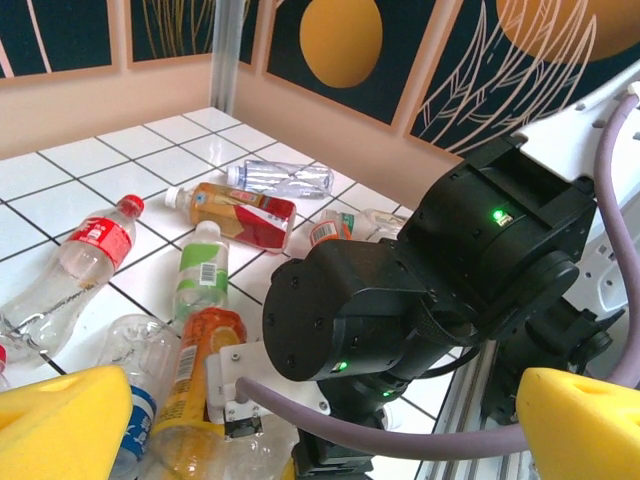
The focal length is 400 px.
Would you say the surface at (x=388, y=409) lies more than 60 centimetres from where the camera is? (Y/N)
N

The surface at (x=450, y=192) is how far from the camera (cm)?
21.3

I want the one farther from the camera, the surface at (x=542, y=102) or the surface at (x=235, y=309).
surface at (x=542, y=102)

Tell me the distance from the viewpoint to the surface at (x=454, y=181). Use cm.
21.5

